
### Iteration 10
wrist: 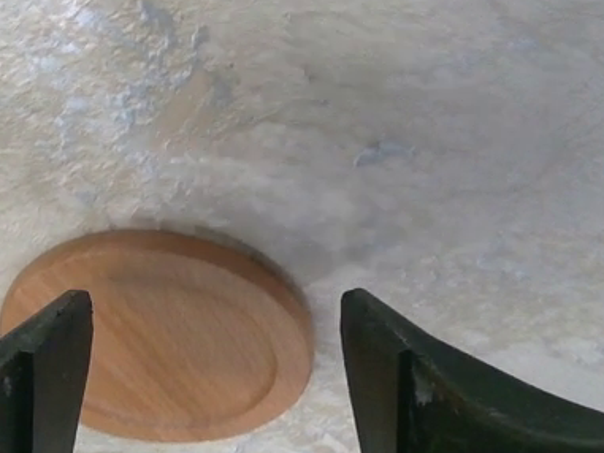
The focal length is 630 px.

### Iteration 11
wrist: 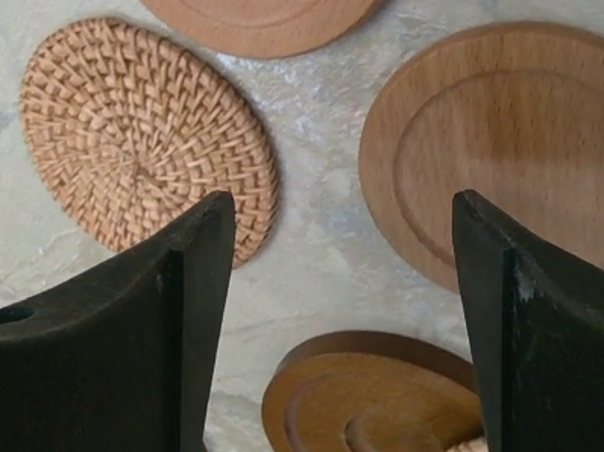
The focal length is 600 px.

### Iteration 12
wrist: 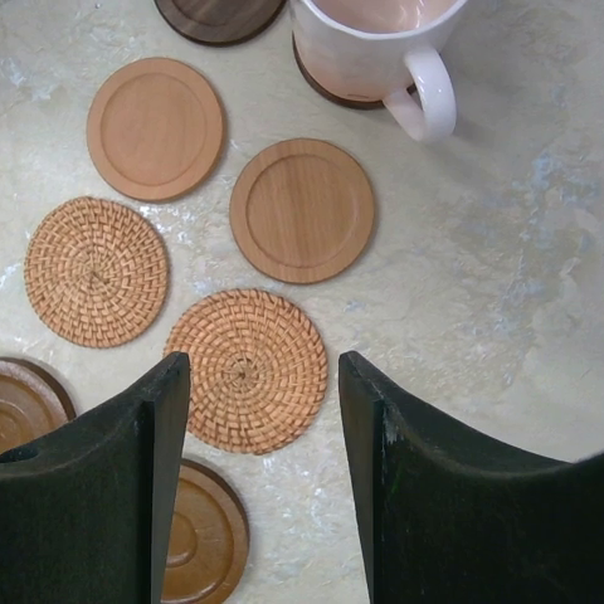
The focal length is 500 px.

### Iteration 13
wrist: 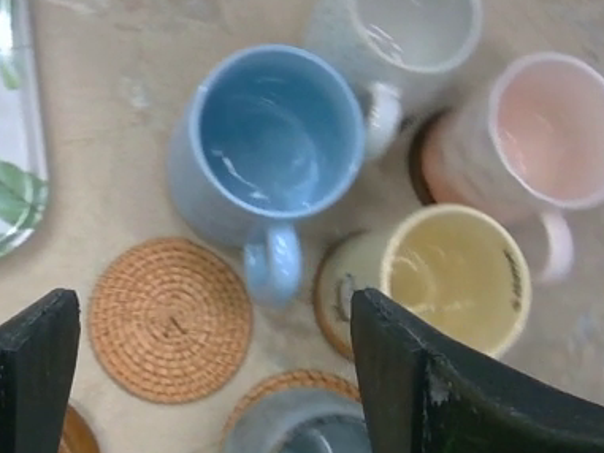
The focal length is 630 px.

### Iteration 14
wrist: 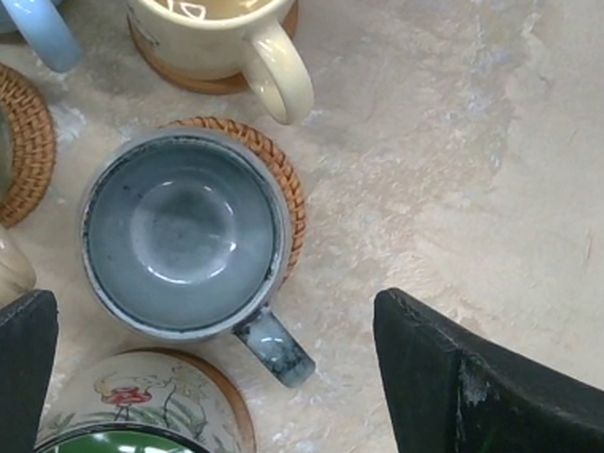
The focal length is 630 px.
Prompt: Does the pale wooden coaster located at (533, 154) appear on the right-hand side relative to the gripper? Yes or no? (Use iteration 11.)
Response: Yes.

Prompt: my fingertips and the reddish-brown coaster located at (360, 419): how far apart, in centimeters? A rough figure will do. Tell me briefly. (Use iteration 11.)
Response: Something like 13 centimeters.

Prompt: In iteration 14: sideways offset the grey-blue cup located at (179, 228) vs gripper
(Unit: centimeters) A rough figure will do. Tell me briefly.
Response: Just about 2 centimeters to the left.

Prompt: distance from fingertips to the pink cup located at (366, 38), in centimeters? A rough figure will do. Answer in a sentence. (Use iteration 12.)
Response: It's 15 centimeters.

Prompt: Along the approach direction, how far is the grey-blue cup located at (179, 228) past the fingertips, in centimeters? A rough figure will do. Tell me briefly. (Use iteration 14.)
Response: Looks like 12 centimeters.

